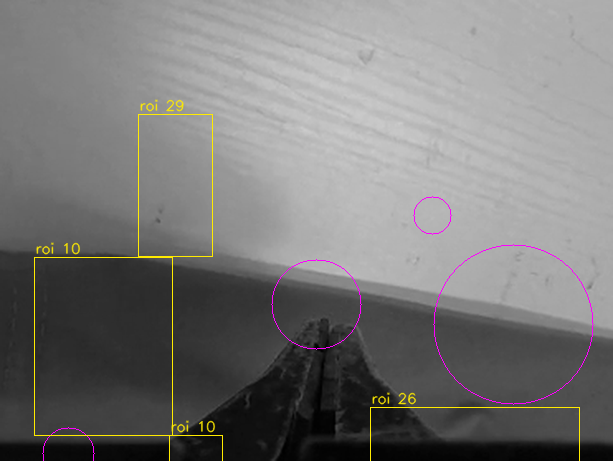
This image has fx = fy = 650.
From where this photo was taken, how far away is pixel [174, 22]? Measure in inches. 6.3 inches.
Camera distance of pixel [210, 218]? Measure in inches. 6.9 inches.
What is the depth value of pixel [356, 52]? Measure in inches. 6.8 inches.
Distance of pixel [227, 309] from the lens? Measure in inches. 7.0 inches.
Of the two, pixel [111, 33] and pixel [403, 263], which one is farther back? Pixel [403, 263].
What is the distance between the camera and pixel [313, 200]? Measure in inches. 7.1 inches.
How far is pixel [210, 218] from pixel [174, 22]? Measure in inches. 1.9 inches.
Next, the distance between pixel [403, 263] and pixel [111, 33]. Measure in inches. 3.9 inches.
